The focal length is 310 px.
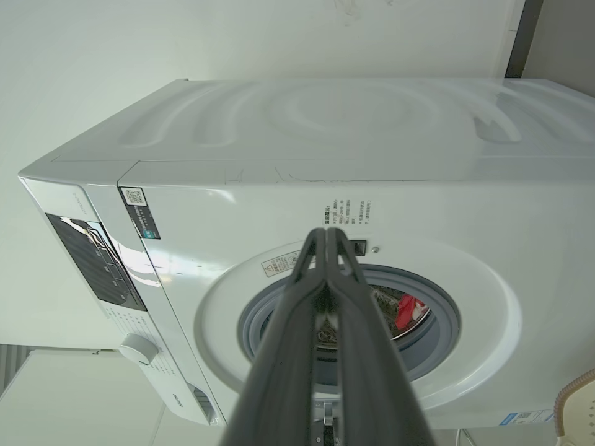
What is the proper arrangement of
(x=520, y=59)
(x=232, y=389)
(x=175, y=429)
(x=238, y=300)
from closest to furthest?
(x=238, y=300)
(x=232, y=389)
(x=520, y=59)
(x=175, y=429)

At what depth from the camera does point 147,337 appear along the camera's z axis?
48.2 cm

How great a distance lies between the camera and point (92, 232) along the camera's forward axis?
1.171 ft

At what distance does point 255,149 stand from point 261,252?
119 mm

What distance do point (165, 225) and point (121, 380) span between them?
4.768 feet

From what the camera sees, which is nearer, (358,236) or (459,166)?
(459,166)

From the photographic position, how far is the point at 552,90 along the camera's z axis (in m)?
0.57

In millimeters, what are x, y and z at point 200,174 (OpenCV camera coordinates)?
(-97, -48, 314)

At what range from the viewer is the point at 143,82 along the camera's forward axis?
825mm

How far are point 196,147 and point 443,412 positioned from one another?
64.8cm

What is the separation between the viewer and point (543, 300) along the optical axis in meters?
0.37

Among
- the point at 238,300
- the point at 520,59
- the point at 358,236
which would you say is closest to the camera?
the point at 358,236

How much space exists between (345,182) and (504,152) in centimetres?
19.7

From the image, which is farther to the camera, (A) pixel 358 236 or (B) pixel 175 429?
(B) pixel 175 429

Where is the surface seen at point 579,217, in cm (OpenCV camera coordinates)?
(29.7, -0.6, 29.4)

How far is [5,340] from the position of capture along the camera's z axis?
1599 millimetres

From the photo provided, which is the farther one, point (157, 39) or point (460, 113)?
point (157, 39)

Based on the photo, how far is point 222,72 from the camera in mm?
801

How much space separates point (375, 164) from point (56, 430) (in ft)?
5.52

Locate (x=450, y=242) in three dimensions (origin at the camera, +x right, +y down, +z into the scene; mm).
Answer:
(167, 21, 322)

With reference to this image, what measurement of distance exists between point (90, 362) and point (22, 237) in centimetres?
70.1

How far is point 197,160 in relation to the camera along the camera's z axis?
1.111ft

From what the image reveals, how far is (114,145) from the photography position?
37.8 cm
